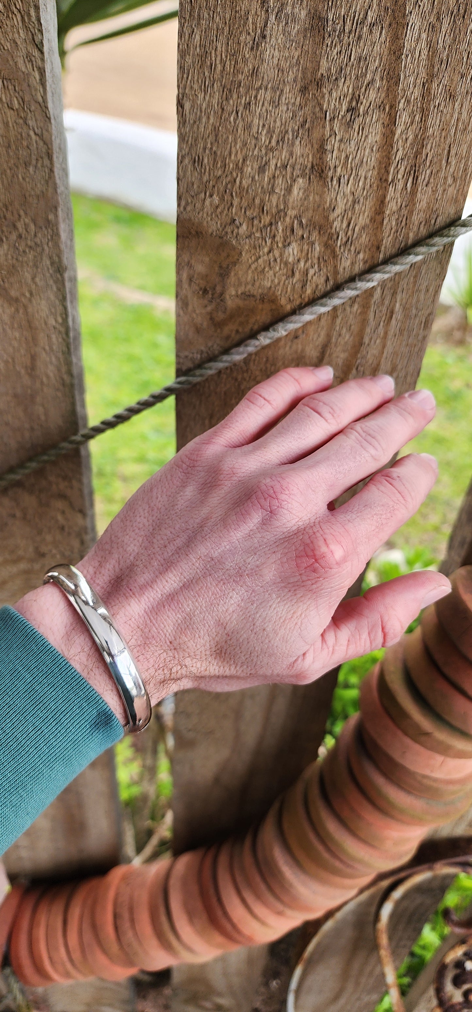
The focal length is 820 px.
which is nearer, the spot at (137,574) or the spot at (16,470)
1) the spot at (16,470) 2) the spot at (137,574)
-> 2) the spot at (137,574)
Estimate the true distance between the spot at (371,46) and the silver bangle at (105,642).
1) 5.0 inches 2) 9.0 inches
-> 2) 9.0 inches
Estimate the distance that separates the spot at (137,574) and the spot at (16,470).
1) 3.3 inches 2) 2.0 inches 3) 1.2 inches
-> 1) 3.3 inches
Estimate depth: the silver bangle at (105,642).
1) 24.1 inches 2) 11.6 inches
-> 2) 11.6 inches
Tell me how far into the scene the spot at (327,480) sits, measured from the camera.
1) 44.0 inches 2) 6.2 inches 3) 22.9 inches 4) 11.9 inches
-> 4) 11.9 inches
